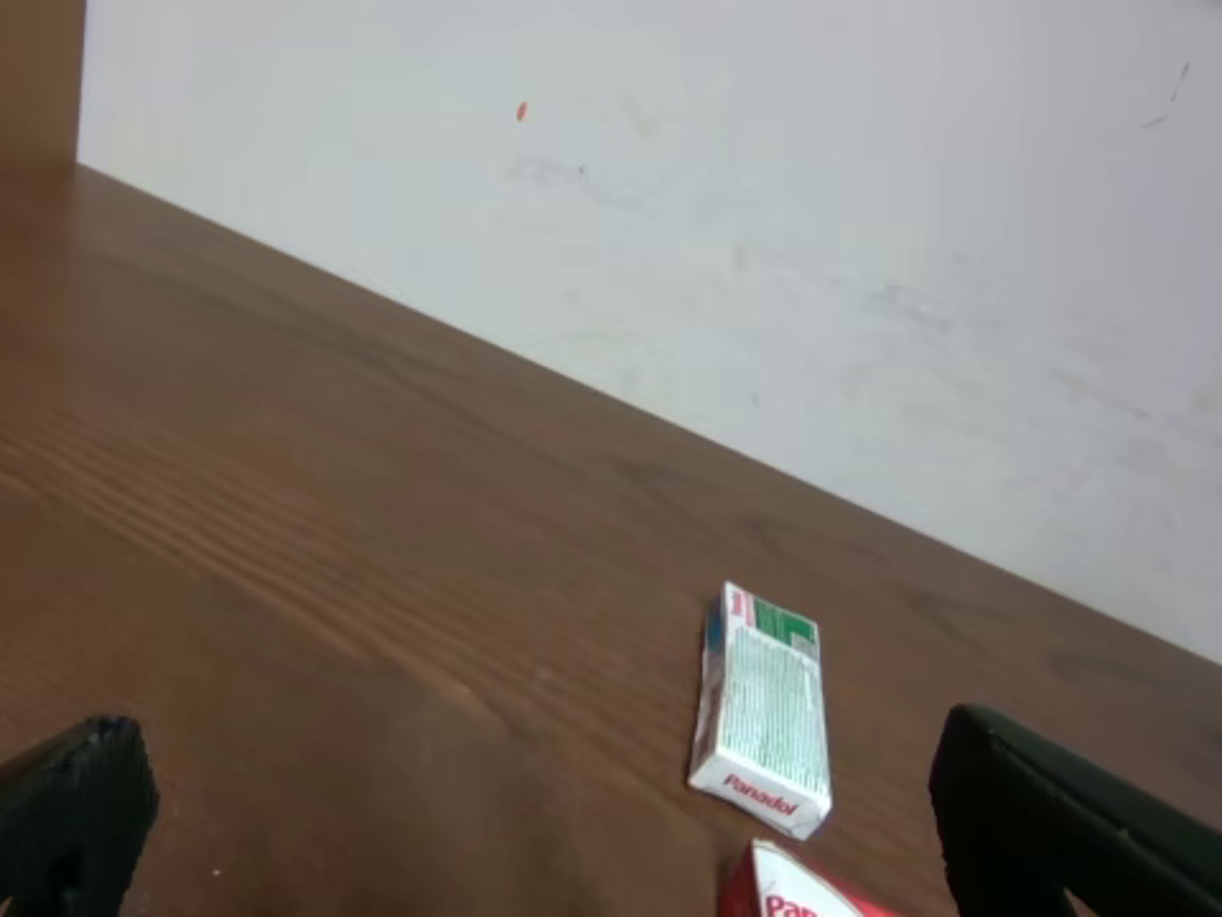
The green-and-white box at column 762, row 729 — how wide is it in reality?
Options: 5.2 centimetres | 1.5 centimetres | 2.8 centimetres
5.2 centimetres
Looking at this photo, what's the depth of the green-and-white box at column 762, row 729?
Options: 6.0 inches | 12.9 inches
12.9 inches
